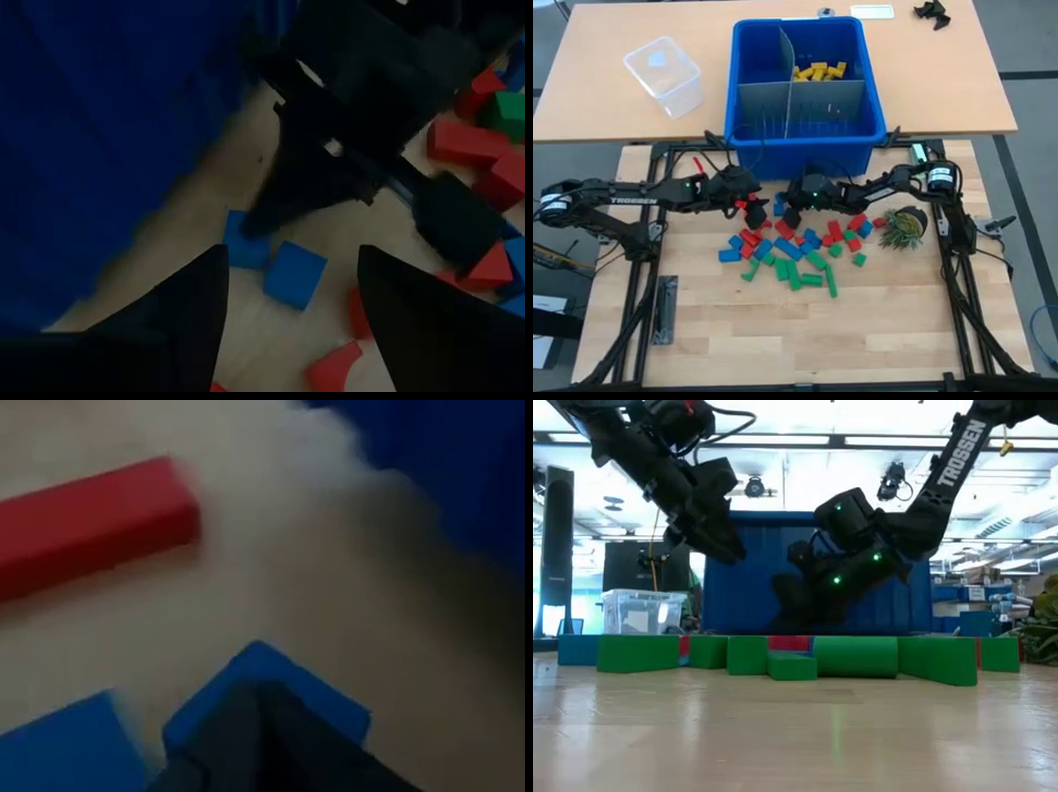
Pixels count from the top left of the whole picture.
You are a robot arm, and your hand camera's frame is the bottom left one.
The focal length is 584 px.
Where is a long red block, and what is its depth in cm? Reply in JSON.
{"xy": [53, 537], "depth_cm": 16.3}
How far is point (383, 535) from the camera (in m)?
0.176
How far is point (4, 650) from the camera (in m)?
0.157
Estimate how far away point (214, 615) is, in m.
0.160
